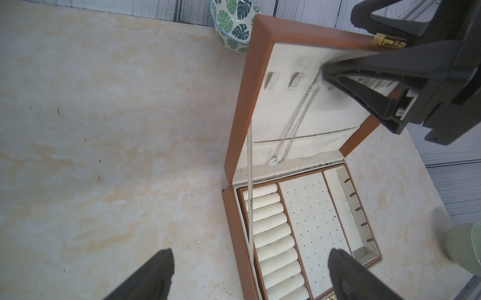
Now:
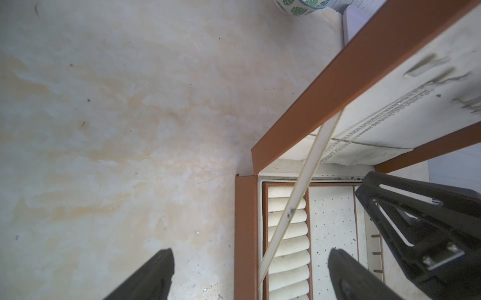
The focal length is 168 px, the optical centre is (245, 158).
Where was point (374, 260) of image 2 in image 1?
[363, 231]
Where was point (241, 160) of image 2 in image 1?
[223, 175]
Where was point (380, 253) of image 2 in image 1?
[366, 222]
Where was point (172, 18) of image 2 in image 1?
[150, 85]
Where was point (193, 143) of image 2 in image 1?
[181, 171]
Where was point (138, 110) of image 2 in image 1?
[136, 158]
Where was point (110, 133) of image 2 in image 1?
[118, 179]
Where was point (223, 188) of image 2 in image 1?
[212, 201]
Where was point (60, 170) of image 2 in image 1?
[87, 215]
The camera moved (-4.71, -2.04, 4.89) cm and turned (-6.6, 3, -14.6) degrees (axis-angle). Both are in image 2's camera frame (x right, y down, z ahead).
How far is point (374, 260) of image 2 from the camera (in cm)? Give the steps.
In image 1: (363, 231)
Lens distortion: small, but non-square pixels can throw off triangulation
Depth ≈ 25.9 cm
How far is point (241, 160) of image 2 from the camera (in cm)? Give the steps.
In image 1: (223, 175)
Lens distortion: small
Without the rotation = (223, 175) rotated by (6.6, -3, 14.6) degrees = (213, 149)
Parallax in x = 213 − 241 = -28 px
Pixels from centre = 213 − 245 = -32 px
Depth = (focal length × move right − pixels from centre × move ahead) ÷ parallax = (168 × (-4.71) − (-32) × 4.89) ÷ (-28) = (-791.28 − (-156.48)) ÷ (-28) = -634.8 ÷ (-28) = 22.7 cm
